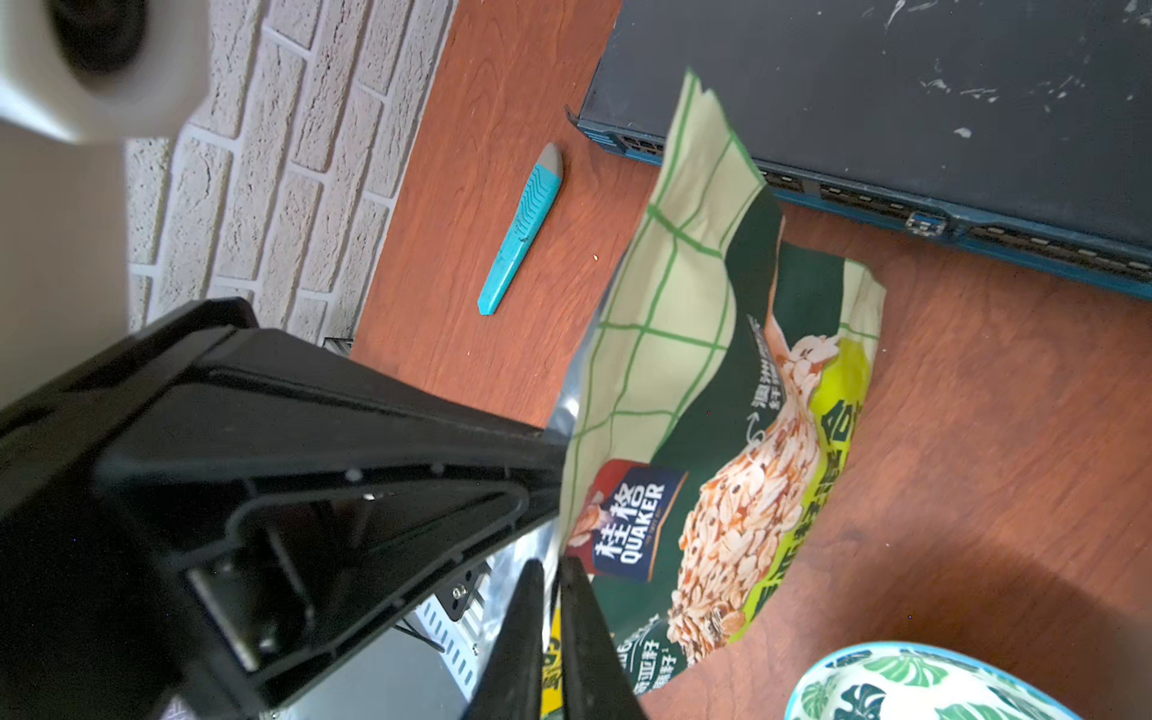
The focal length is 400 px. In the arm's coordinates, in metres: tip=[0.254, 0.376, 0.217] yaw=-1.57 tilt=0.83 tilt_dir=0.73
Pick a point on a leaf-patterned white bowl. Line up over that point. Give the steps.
Leaf-patterned white bowl: pixel (878, 681)
Where the gripper would land: (625, 545)
Gap right in the picture ≈ 0.060 m
Gap up in the picture ≈ -0.089 m
Picture right, in the arm's axes = (cos(yaw), sin(yaw)) = (cos(-1.57), sin(-1.57)) = (0.001, -1.000)
Picture up, in the arm's axes = (-sin(yaw), cos(yaw)) = (1.000, 0.001)
Move = gap right * picture right + gap up * picture up = 0.060 * (0.001, -1.000) + (-0.089) * (1.000, 0.001) = (-0.089, -0.060) m
Goal = tip + move = (0.254, 0.376) + (-0.089, -0.060) = (0.165, 0.316) m
Distance to move = sqrt((-0.089)^2 + (-0.060)^2) = 0.107 m
Lined up to begin with (within 0.02 m)? 0.107 >= 0.02, so no
